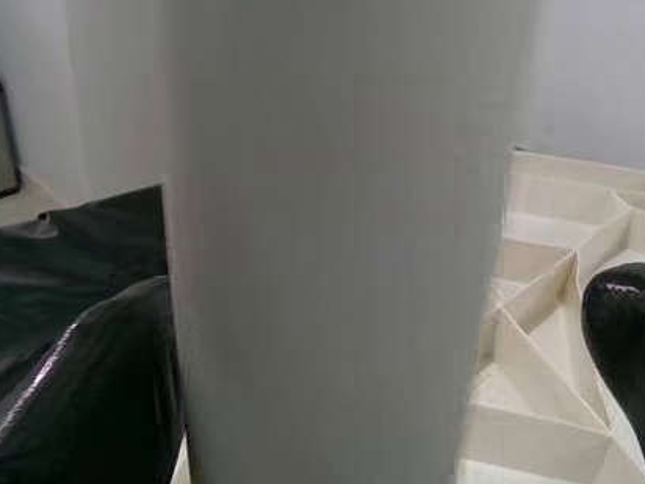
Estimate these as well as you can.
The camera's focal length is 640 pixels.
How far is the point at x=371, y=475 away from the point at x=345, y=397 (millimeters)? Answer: 12
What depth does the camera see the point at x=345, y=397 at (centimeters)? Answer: 6.8
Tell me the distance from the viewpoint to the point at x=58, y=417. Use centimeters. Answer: 6.3
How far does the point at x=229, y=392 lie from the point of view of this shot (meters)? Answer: 0.070
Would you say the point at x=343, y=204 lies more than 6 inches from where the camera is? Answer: no
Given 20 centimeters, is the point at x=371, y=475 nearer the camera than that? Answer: yes
